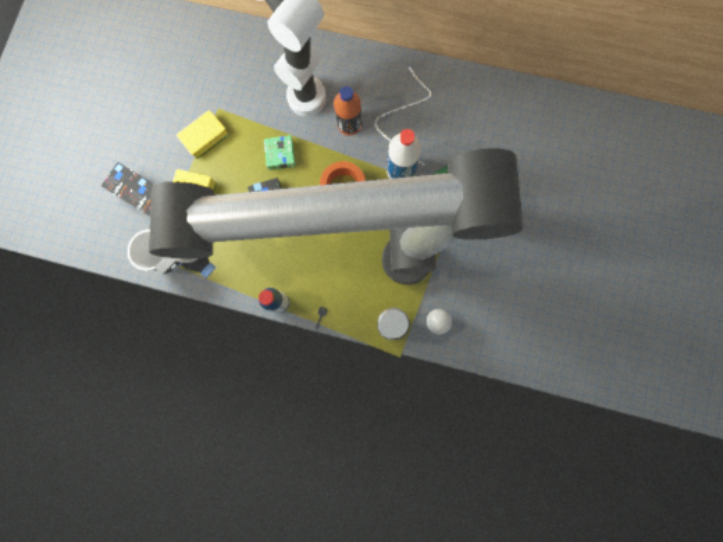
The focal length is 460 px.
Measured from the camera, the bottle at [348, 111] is 40.5 in away.
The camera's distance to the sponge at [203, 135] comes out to 43.7 in.
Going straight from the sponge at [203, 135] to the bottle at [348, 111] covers 14.4 in.
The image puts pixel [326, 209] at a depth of 24.0 in.
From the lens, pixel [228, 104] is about 45.7 in away.
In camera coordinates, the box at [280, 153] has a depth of 43.4 in.
